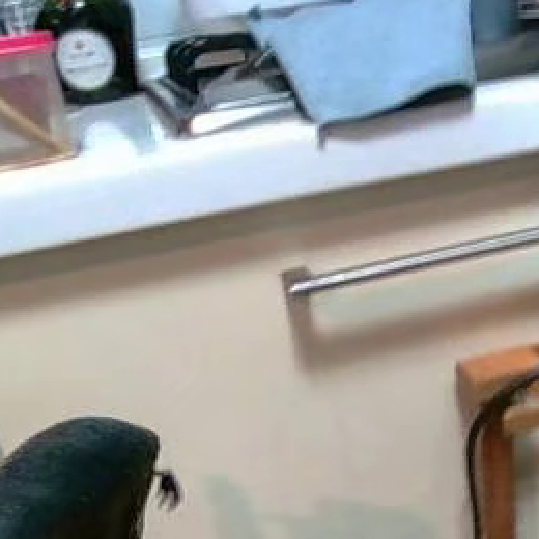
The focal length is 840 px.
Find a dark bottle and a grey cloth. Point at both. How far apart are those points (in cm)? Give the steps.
Dark bottle: at (83, 25), depth ≈ 80.3 cm
Grey cloth: at (361, 38), depth ≈ 49.3 cm
Gap in the image plane ≈ 30.0 cm
Depth gap = 80.3 − 49.3 = 31.0 cm
Total distance = √(gap in the image plane² + depth gap²) = √(30.0² + 31.0²) = 43.1 cm
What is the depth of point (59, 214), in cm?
43.3
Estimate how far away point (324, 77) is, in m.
0.470
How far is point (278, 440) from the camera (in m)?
0.534
